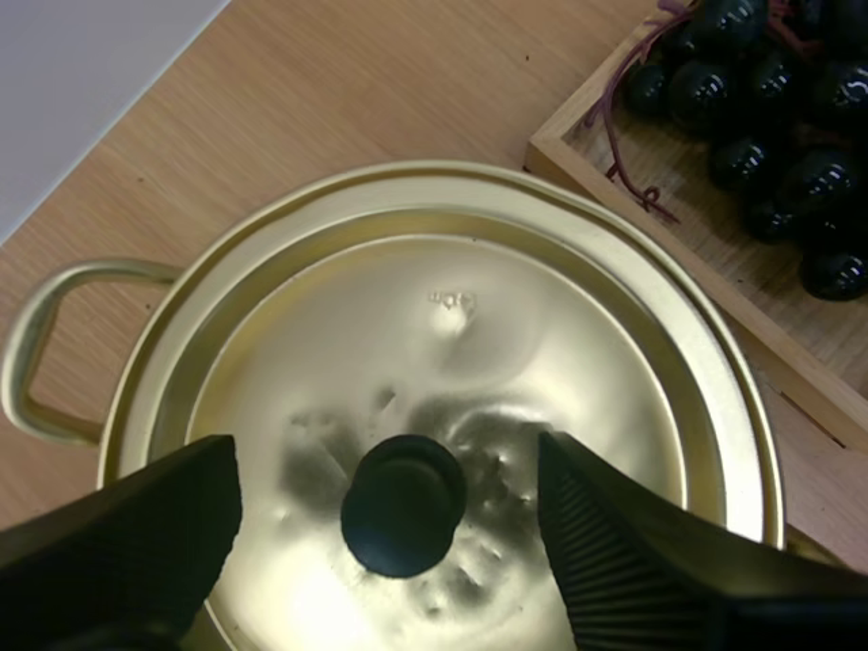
is the lid knob over 1.3 cm wide
(Y/N)
Answer: Y
